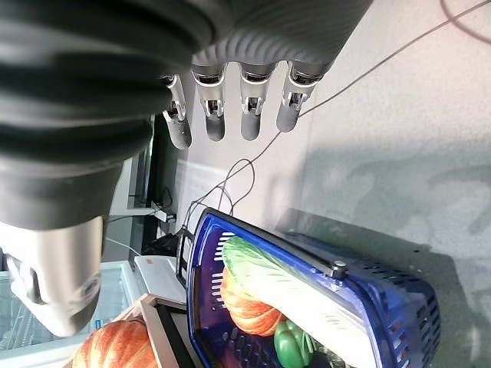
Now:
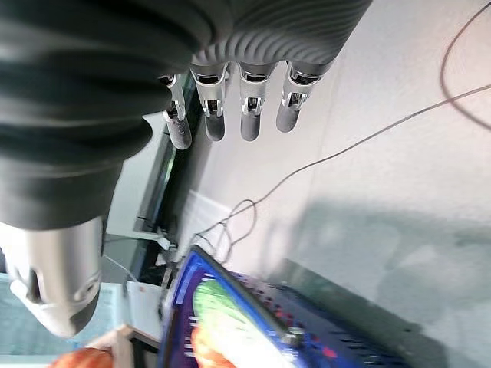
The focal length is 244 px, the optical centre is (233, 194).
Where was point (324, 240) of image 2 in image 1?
[329, 184]
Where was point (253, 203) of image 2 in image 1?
[249, 161]
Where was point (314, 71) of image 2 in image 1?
on the gripper
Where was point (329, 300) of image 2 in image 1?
[339, 239]
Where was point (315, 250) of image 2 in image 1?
[321, 195]
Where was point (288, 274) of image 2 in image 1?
[294, 222]
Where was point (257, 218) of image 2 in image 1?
[256, 175]
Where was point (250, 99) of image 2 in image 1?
on the gripper
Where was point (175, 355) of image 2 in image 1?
[202, 310]
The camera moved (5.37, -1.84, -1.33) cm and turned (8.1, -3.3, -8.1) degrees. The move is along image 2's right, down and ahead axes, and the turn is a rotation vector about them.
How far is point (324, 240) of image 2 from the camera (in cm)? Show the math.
Same point in image 1: (329, 184)
Lens distortion: small
Corrected for the turn = (329, 184) rotated by (-8.1, 3.3, 8.1) degrees = (344, 234)
Parallax in x = 344 - 324 = 20 px
Pixels from centre = 344 - 233 = 111 px
Depth = (focal length × move right - pixels from centre × move ahead) / parallax = (244 × 5.37 - 111 × (-1.33)) / 20 = (1310.28 - (-147.63)) / 20 = 1457.91 / 20 = 72.9 cm
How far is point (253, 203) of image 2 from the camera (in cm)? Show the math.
Same point in image 1: (249, 161)
Lens distortion: small
Corrected for the turn = (249, 161) rotated by (-8.1, 3.3, 8.1) degrees = (265, 199)
Parallax in x = 265 - 253 = 12 px
Pixels from centre = 265 - 233 = 32 px
Depth = (focal length × move right - pixels from centre × move ahead) / parallax = (244 × 5.37 - 32 × (-1.33)) / 12 = (1310.28 - (-42.56)) / 12 = 1352.84 / 12 = 112.7 cm
